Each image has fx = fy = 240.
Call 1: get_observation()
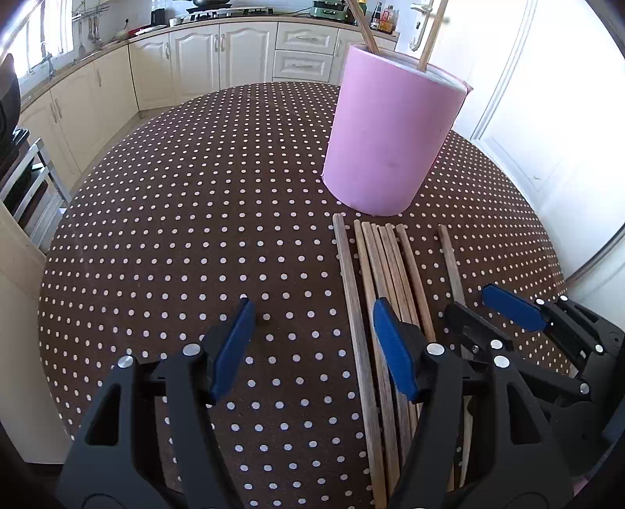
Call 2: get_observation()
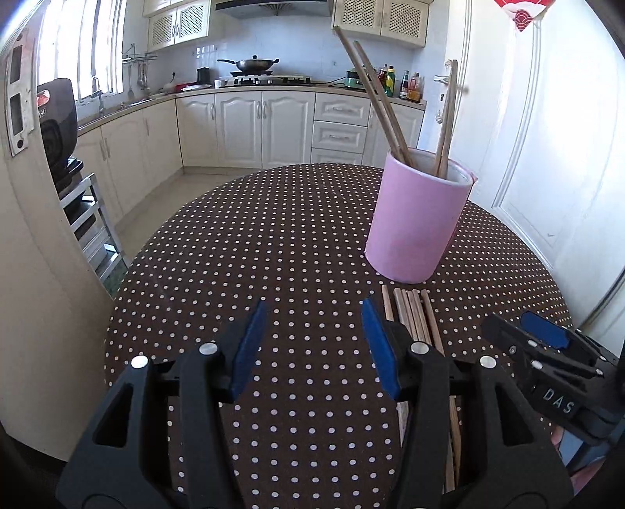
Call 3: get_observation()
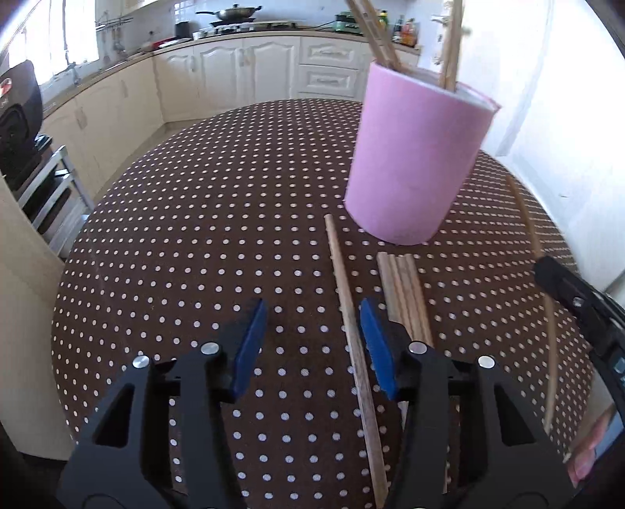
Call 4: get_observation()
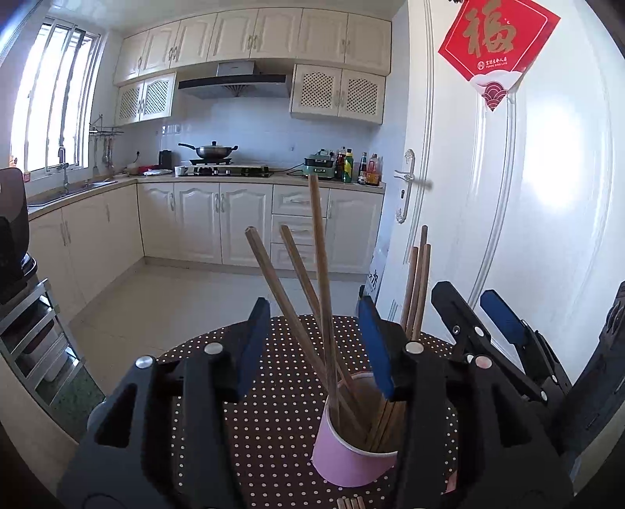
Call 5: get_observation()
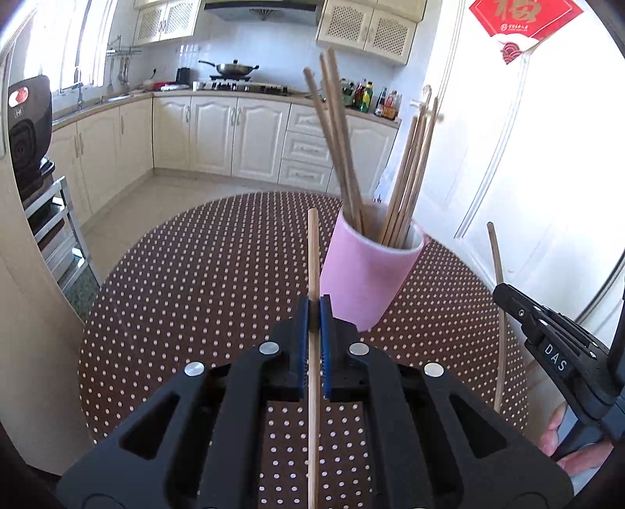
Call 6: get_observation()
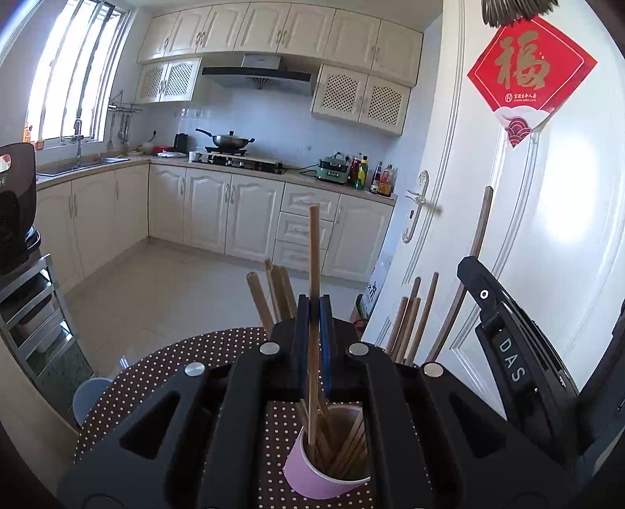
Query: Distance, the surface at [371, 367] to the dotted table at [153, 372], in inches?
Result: 12.9
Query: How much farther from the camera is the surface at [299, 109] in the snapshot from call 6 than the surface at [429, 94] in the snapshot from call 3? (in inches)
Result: 72.0
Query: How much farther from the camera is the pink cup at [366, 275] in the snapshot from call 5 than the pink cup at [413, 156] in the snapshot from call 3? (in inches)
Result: 3.3
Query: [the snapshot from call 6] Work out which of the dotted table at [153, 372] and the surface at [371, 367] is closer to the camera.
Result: surface at [371, 367]
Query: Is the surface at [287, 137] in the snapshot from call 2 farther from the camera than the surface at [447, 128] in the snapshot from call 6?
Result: yes
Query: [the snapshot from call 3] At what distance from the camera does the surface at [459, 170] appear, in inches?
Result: 4.4
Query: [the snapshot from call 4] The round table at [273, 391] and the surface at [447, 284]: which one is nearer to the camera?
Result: surface at [447, 284]
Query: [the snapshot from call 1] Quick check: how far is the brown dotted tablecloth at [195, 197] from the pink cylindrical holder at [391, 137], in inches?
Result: 5.6
